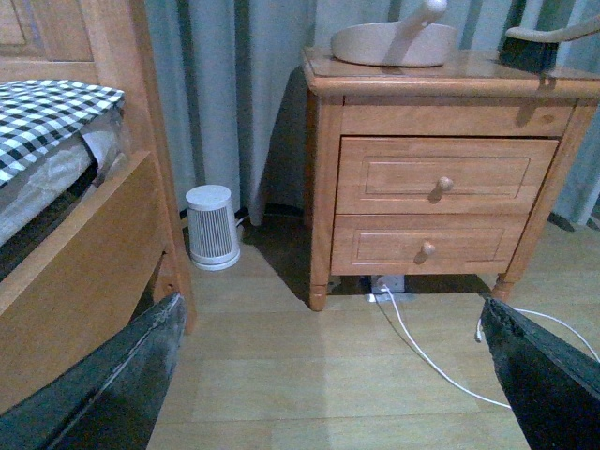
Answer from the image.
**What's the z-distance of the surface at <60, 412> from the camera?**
About 6.1 cm from the camera.

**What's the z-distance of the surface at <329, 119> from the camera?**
About 61.1 cm from the camera.

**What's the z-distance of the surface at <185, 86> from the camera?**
About 96.4 cm from the camera.

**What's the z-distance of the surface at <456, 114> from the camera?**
About 61.7 cm from the camera.

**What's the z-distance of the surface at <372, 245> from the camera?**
About 75.6 cm from the camera.

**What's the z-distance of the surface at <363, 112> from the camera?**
About 61.0 cm from the camera.

